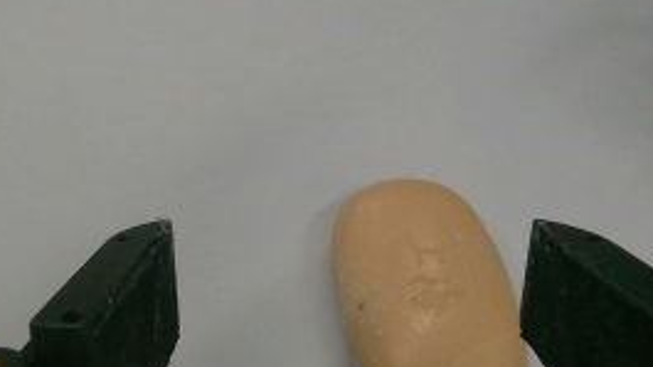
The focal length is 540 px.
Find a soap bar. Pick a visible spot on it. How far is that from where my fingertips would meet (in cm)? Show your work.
Where the fingertips would meet: at (339, 259), depth ~ 11.4 cm
Soap bar: at (425, 299), depth ~ 16.8 cm
Forward = object depth - fingertip depth = 16.8 - 11.4 = 5.4 cm
Right of the fingertips ~ 3.2 cm
Down from the fingertips ~ 1.6 cm
Distance = sqrt(forward**2 + right**2 + down**2) = sqrt(5.4**2 + 3.2**2 + 1.6**2) = 6.5 cm
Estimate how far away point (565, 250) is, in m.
0.087
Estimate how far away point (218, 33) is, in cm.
28.5
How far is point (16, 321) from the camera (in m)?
0.194
